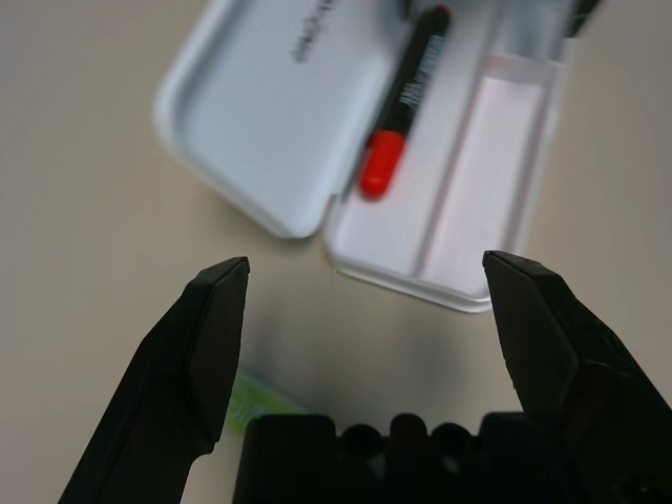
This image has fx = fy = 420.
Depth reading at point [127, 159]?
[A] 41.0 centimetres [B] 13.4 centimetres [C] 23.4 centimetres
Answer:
C
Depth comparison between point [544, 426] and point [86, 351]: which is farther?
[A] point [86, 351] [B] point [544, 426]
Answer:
A
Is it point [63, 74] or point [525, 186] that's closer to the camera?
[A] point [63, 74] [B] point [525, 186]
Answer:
B
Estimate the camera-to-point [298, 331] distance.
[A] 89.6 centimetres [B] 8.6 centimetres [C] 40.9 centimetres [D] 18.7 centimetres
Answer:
D
